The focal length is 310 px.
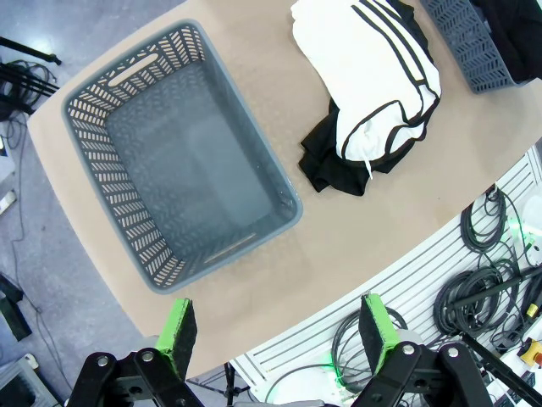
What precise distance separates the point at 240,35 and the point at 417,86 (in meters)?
0.303

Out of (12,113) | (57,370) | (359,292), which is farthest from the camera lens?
(57,370)

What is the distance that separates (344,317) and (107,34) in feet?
5.277

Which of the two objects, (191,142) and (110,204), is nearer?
(110,204)

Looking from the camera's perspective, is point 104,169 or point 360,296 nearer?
point 104,169

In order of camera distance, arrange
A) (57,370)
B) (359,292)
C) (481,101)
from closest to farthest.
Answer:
(481,101), (359,292), (57,370)

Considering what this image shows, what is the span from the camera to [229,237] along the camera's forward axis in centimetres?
48.3

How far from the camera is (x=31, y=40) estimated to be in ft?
3.922

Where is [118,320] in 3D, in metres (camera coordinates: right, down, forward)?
(-0.761, 0.584, 1.358)

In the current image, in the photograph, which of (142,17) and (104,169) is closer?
(104,169)

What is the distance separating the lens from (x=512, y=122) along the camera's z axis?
0.505 meters

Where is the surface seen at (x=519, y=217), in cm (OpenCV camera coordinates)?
(72.0, 3.4, 67.0)

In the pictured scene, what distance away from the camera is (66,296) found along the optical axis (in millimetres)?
1328

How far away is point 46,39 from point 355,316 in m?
1.954

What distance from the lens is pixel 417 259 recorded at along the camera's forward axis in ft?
2.187

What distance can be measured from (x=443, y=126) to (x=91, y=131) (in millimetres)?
603

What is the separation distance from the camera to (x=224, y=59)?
1.528 ft

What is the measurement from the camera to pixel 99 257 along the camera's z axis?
0.483 m

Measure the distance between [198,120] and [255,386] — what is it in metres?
0.618

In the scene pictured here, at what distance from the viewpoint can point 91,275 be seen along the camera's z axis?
1329mm

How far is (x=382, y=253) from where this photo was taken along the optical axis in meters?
0.510

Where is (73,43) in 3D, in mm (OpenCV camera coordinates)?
(-1034, -856, 1225)

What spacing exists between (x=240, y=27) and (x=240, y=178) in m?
0.261
